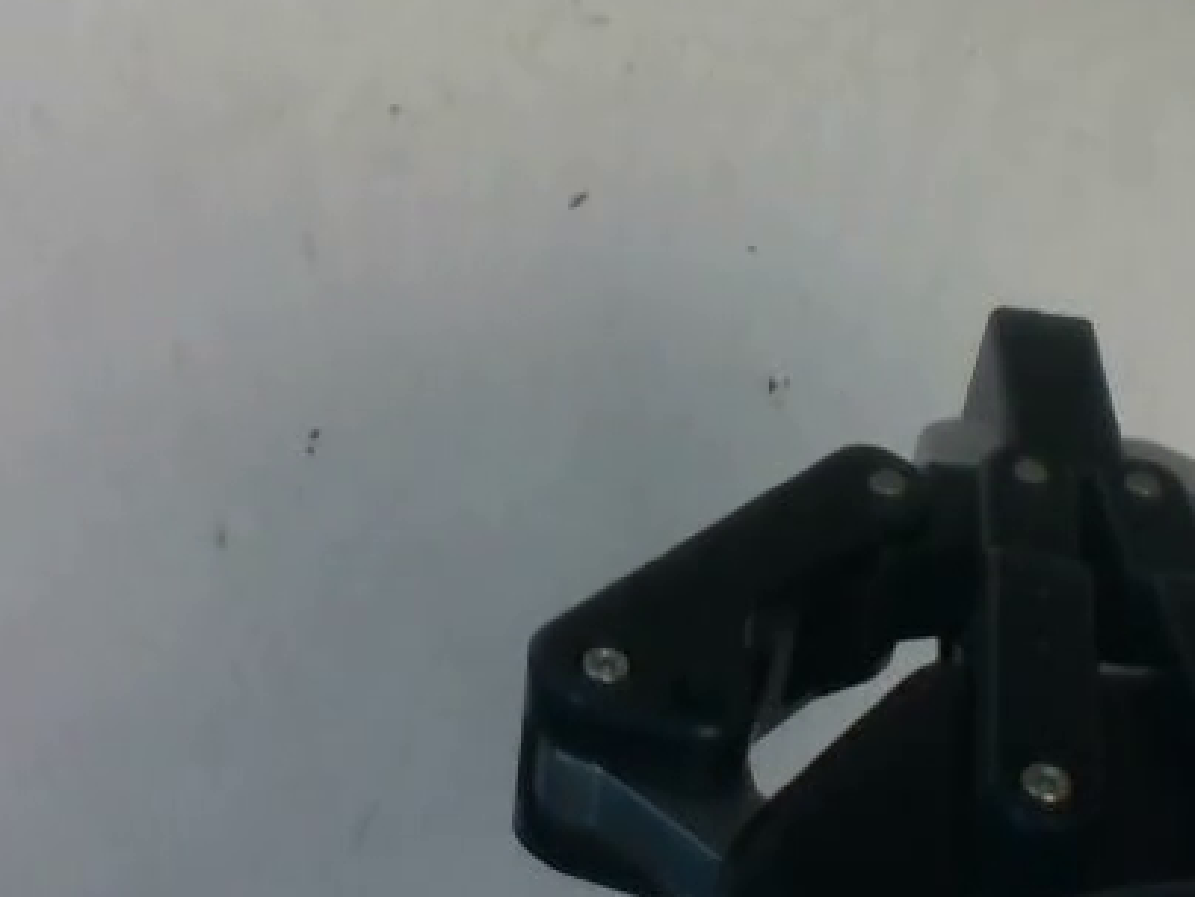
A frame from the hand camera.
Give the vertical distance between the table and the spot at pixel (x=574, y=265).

0.0 cm

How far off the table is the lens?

37.3 cm

